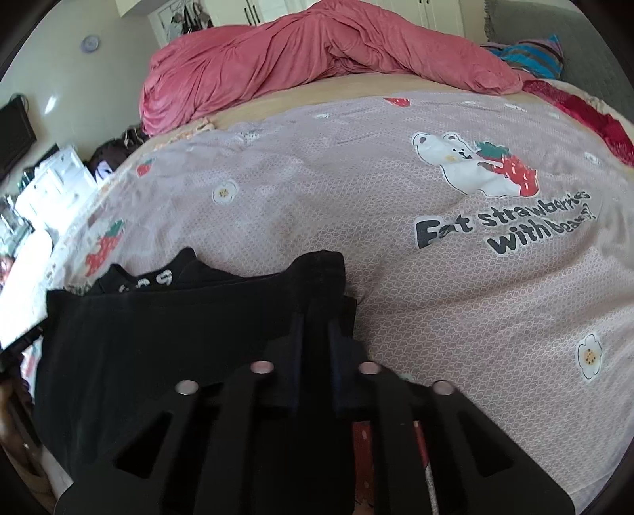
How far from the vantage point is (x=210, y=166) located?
1.118 ft

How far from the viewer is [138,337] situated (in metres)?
0.154

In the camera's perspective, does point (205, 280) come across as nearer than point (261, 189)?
Yes

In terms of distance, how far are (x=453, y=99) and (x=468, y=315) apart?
18.83 inches

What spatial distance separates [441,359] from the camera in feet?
0.367

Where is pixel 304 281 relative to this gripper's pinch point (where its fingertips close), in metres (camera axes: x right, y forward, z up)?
(-0.007, 0.010, 0.025)

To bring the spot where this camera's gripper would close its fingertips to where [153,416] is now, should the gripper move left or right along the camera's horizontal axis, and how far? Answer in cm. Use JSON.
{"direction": "left", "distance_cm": 4.9}

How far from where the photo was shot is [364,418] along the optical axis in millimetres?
63

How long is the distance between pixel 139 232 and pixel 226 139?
0.246 m

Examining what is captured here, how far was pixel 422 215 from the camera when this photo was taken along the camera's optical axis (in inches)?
7.00

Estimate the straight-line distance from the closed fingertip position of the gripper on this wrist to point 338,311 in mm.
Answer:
17

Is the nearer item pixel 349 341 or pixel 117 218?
pixel 349 341

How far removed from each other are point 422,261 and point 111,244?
1.393 ft

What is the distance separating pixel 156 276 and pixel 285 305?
145 mm

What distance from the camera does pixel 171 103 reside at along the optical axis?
78.1 cm

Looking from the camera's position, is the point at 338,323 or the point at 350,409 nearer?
the point at 350,409

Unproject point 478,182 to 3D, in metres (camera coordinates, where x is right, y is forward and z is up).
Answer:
(0.158, 0.188, 0.076)

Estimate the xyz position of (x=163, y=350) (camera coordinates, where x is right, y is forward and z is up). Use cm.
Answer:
(-11.2, 14.5, -6.6)

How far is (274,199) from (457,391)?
0.221m

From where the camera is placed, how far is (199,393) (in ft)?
0.204

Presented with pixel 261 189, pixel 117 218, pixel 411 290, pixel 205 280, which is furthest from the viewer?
pixel 117 218

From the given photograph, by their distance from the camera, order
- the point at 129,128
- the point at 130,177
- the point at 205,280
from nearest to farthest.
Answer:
the point at 205,280, the point at 130,177, the point at 129,128

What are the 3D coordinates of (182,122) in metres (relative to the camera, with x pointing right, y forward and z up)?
(-0.593, 0.840, 0.615)

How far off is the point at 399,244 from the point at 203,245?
0.582ft

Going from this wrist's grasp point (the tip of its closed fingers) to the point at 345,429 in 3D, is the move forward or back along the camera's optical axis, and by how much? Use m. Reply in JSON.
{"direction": "back", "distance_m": 0.040}

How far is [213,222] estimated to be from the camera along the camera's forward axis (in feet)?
0.784

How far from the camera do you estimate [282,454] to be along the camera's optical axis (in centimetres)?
8.5
